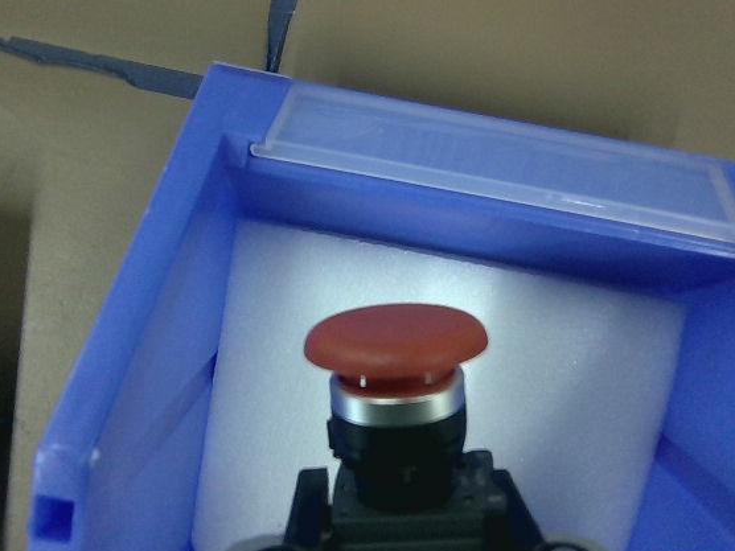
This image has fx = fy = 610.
Which of the point at (432, 272) and the point at (348, 445) is at the front, depth-wise? the point at (348, 445)
Which of the point at (499, 472) and the point at (734, 56) is at the front, depth-wise? the point at (499, 472)
Does the point at (115, 156) fall at a range of less than 57 centimetres from the camera? yes
